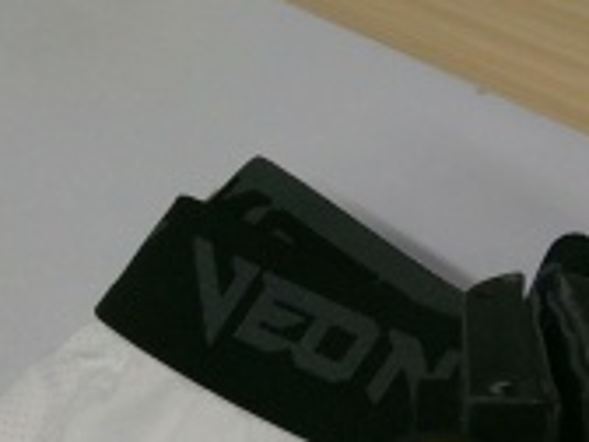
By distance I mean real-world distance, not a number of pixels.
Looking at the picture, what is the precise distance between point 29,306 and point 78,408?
1.86 inches

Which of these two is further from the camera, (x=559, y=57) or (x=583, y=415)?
(x=559, y=57)

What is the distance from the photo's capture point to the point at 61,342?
0.783 ft

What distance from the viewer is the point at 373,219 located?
0.772ft

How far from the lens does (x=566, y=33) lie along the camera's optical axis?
303mm

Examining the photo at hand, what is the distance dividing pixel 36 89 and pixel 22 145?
0.035m

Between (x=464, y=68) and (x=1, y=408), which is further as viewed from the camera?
(x=464, y=68)

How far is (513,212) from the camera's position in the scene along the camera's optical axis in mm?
220

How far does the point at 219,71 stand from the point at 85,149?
0.187ft

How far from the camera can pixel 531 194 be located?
0.223 meters

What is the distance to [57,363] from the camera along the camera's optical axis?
0.234 m

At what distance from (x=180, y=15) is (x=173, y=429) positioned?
0.662 ft

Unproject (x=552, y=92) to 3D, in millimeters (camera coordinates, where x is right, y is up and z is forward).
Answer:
(98, 50, 283)

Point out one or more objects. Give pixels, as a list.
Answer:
- waistband (282,310)

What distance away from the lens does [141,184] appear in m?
0.280

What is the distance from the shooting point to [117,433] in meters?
0.210

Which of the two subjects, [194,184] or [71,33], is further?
[71,33]

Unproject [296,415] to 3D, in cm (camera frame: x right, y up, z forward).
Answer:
(0.1, -4.6, 18.0)
